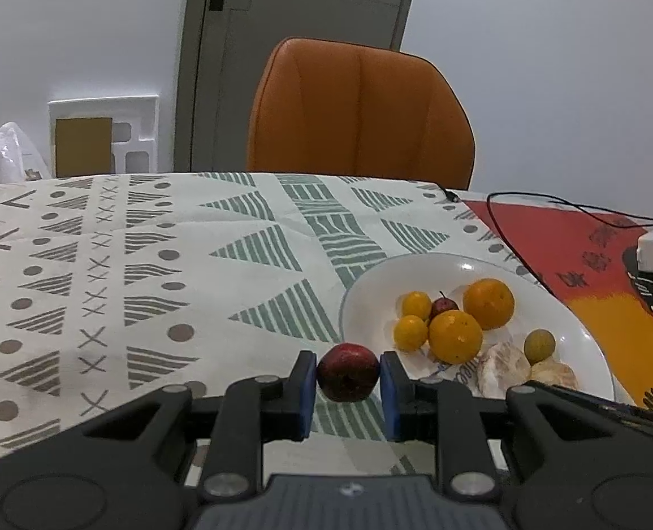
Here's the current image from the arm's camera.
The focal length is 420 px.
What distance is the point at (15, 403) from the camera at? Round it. 19 cm
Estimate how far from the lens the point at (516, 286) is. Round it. 33 cm
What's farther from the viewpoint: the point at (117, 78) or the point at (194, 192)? The point at (117, 78)
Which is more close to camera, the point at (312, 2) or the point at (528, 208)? The point at (528, 208)
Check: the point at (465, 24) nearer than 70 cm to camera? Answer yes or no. No
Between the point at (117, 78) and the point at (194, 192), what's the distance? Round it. 129 cm
